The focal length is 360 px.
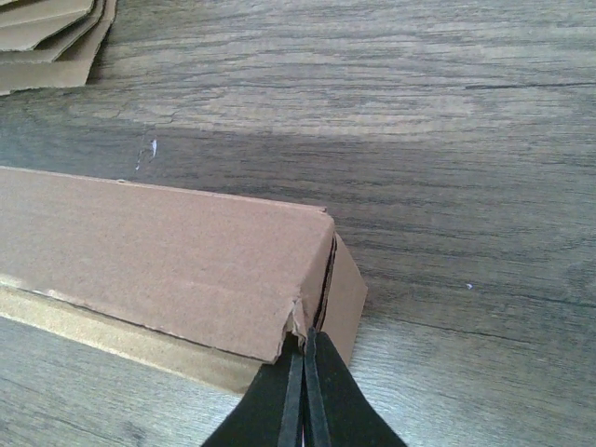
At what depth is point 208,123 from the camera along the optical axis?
0.229 meters

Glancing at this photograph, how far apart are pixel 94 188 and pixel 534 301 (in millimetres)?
187

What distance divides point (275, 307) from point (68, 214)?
0.075 meters

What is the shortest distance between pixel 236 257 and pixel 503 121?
0.525 ft

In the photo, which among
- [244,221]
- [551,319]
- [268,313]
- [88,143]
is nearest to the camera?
[268,313]

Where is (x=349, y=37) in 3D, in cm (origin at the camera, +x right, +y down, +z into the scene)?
(3.1, -10.8, 21.1)

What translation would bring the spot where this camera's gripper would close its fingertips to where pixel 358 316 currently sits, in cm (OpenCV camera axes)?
(2.7, 0.9, 7.5)

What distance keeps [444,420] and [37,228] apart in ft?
0.596

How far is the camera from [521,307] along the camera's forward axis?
16.5 cm

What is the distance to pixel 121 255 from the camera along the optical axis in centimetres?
9.4

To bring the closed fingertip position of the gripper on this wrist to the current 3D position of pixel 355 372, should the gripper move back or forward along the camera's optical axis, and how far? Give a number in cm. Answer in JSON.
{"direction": "forward", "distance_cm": 8.6}

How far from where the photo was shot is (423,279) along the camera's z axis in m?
0.179

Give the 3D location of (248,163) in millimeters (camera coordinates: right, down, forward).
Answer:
(-29, -36, 216)

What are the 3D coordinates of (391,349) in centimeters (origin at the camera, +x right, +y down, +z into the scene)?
(4.7, 6.2, 17.8)

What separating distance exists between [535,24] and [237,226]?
190 millimetres

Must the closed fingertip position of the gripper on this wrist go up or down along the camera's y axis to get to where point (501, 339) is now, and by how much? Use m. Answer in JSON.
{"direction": "down", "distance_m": 0.019}

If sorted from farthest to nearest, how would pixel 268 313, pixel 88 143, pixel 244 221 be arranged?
pixel 88 143 > pixel 244 221 > pixel 268 313

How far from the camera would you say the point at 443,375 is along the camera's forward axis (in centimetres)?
17.0

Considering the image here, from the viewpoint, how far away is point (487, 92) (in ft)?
0.605

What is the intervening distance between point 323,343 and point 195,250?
0.129 ft

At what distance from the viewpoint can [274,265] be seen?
8.8 centimetres

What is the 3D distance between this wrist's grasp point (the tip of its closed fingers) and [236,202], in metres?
0.046

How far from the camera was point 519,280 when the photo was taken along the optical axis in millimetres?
167

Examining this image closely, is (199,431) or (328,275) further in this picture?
(199,431)

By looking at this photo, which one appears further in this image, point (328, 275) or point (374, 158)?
point (374, 158)

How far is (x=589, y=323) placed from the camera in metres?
0.157

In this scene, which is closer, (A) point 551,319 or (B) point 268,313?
(B) point 268,313
